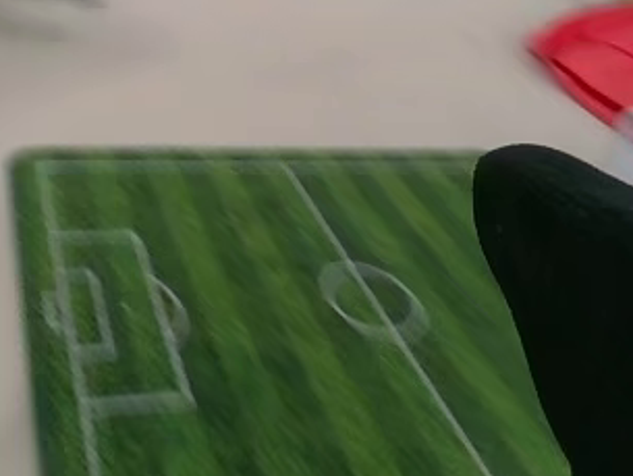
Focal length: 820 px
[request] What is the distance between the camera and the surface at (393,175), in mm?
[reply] 370 millimeters.
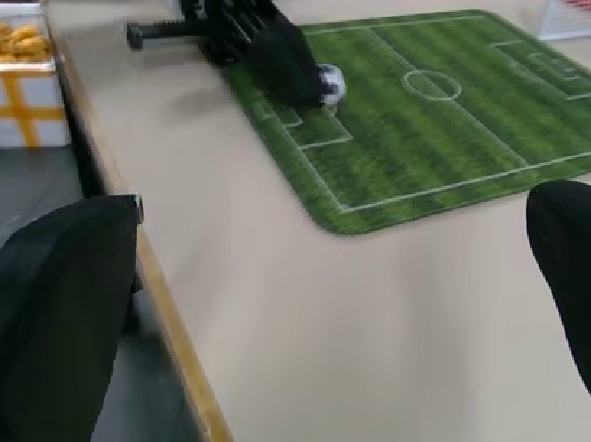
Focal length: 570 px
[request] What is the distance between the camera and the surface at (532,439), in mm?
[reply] 170 millimeters.
